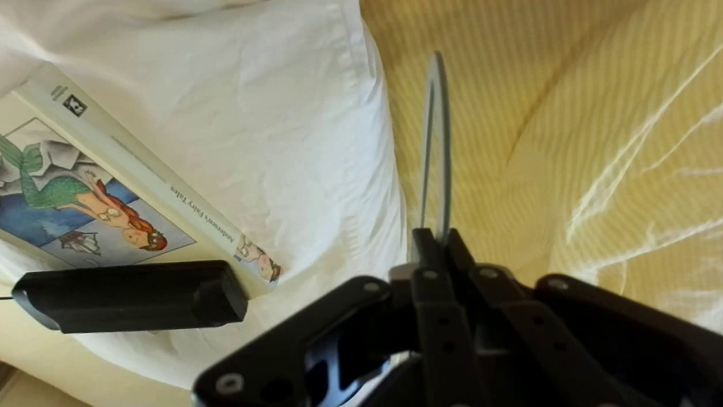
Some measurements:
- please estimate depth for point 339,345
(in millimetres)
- Approx. 105 mm.
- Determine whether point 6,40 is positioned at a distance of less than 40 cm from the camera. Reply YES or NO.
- YES.
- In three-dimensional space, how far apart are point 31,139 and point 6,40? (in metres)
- Approx. 0.051 m.
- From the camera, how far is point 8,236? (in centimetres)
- Approx. 28.2 cm.
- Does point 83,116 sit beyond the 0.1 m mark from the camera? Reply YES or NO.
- YES.
